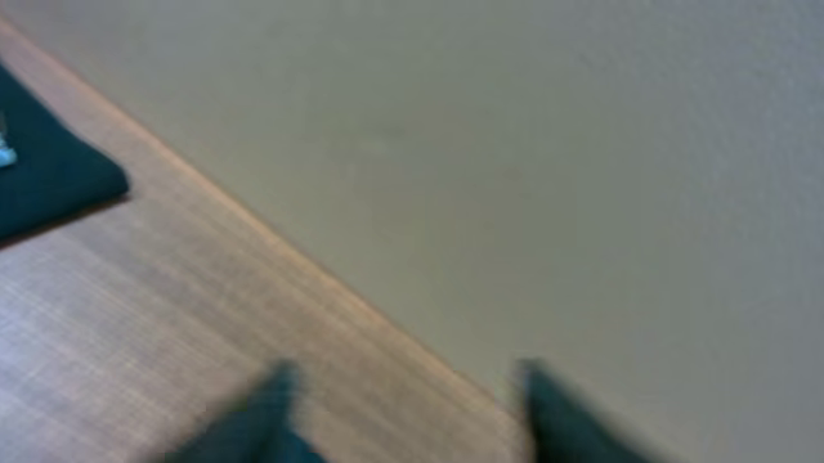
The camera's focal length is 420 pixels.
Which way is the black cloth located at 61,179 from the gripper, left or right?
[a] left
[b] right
a
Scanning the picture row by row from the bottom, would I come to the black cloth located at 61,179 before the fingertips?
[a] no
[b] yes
a
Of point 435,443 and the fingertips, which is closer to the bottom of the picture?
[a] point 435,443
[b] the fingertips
a
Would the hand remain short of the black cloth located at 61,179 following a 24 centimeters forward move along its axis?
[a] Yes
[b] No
b
